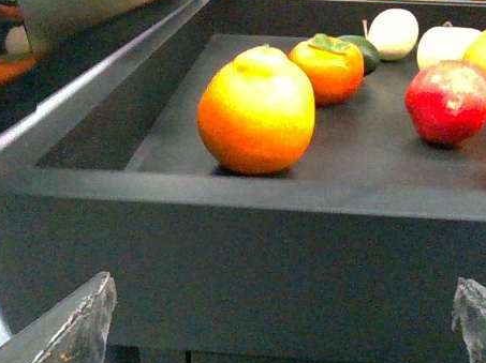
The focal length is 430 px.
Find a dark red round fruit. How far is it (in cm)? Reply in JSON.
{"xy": [452, 101], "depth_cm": 35.0}
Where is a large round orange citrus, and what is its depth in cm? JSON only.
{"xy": [258, 110], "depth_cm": 28.0}
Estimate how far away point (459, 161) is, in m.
0.36
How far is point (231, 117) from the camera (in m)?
0.28
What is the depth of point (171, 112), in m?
0.44
